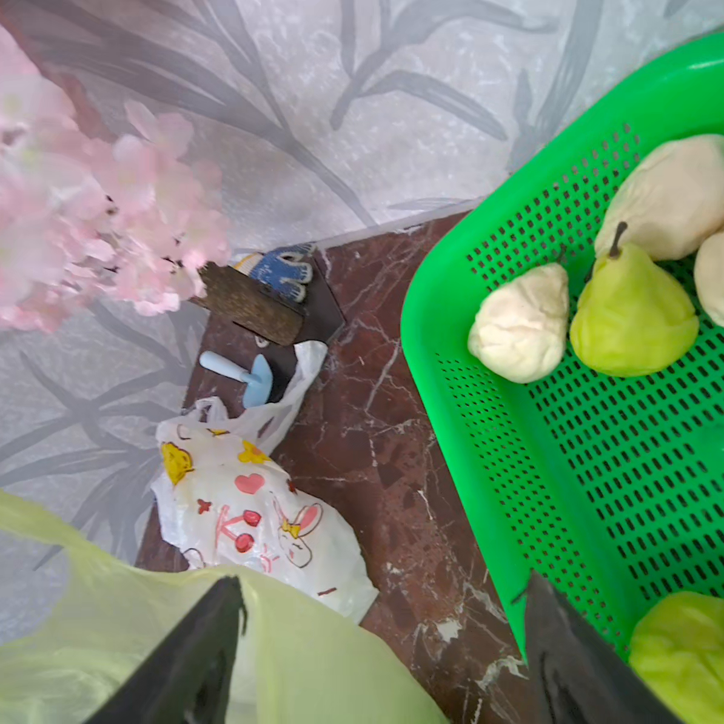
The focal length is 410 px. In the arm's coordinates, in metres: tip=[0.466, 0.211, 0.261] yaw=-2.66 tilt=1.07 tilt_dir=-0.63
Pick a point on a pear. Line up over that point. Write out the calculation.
Pear: pixel (636, 323)
Going straight down, the gripper lands at: (614, 583)
Error right in the image ≈ 0.052 m
Error up in the image ≈ 0.133 m
Image right, in the arm's axes = (cos(yaw), sin(yaw)) = (cos(-2.66), sin(-2.66)) = (-0.886, -0.463)
Image up, in the arm's axes = (-sin(yaw), cos(yaw)) = (0.463, -0.886)
Move = error right × image right + error up × image up = 0.052 × (-0.886, -0.463) + 0.133 × (0.463, -0.886) = (0.016, -0.142) m
Target = tip + move = (0.466, 0.211) + (0.016, -0.142) = (0.482, 0.069) m
Distance to move = √(0.016² + (-0.142)²) = 0.143 m
Lined up already (within 0.02 m)? 0.143 ≥ 0.02, so no
